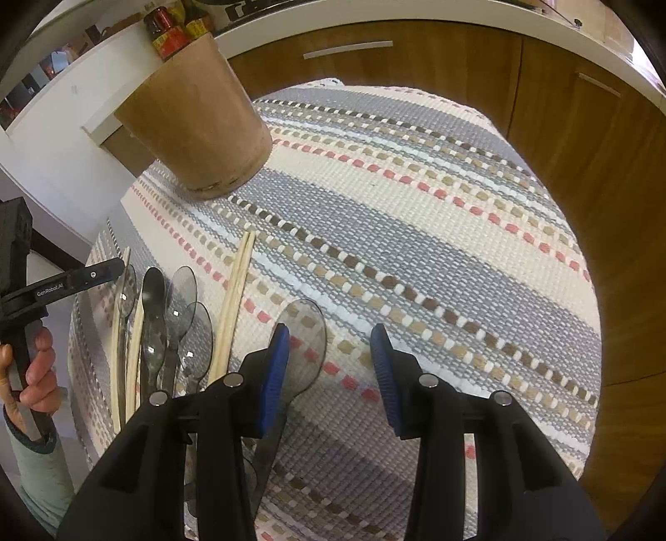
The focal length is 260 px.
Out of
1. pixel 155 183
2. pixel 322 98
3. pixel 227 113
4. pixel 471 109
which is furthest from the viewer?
pixel 155 183

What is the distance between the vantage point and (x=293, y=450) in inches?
4.56

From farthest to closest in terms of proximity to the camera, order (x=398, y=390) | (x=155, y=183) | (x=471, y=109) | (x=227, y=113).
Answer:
(x=155, y=183)
(x=471, y=109)
(x=227, y=113)
(x=398, y=390)

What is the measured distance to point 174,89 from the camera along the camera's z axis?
0.361ft

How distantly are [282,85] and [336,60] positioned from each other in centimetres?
11.0

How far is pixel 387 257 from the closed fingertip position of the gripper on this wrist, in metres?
0.057

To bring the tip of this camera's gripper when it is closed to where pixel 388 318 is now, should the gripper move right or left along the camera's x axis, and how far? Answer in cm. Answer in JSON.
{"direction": "right", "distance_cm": 2.9}

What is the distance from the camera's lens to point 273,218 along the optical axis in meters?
0.178

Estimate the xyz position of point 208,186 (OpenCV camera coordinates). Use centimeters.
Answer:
(-10.5, -7.2, 19.2)

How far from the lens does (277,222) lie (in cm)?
17.6

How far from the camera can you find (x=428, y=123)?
17.8cm

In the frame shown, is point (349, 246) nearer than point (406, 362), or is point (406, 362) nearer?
point (406, 362)

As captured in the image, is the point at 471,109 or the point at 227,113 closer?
the point at 227,113

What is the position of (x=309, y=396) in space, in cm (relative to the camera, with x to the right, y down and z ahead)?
(-1.2, 6.8, 12.6)

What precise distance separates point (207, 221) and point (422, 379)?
199mm

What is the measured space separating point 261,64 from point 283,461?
516mm

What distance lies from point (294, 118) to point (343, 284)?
0.186 metres

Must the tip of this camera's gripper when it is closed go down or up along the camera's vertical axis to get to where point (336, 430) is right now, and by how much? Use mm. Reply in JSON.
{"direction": "down", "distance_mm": 47}

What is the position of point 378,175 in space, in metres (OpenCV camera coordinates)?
(0.033, -0.067, 0.169)

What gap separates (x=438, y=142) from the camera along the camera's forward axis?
0.168 m

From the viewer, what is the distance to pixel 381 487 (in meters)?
0.097

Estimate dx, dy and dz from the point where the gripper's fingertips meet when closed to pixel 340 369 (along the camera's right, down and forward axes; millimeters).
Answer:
(4, 16, -1)

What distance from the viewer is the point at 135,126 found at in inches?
4.77

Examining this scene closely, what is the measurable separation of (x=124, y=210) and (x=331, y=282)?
33.8 cm

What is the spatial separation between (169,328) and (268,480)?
13.1cm

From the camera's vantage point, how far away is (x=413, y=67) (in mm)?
309

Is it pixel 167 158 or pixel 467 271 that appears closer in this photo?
pixel 467 271
